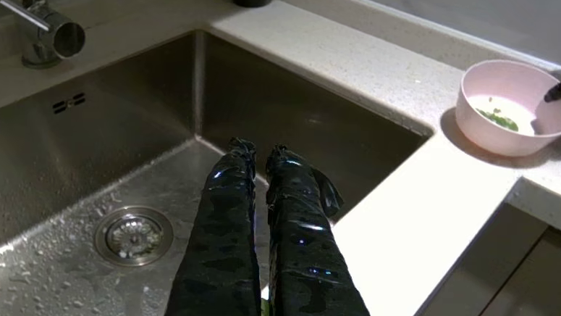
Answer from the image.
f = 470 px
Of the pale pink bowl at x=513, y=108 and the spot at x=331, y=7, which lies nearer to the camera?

pale pink bowl at x=513, y=108

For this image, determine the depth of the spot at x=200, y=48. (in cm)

75.8

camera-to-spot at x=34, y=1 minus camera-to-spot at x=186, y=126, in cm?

-27.5

